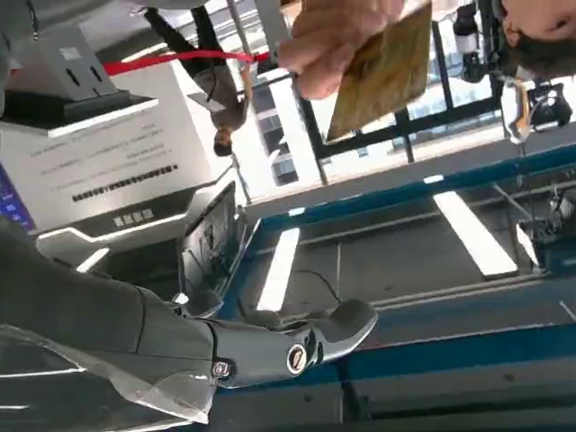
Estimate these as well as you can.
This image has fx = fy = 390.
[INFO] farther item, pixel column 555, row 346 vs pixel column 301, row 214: pixel column 301, row 214
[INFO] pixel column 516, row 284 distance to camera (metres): 2.10
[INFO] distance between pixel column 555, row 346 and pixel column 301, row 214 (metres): 2.59
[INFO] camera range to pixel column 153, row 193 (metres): 5.05
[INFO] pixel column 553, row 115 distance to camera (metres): 1.86
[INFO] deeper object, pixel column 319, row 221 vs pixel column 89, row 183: pixel column 89, row 183
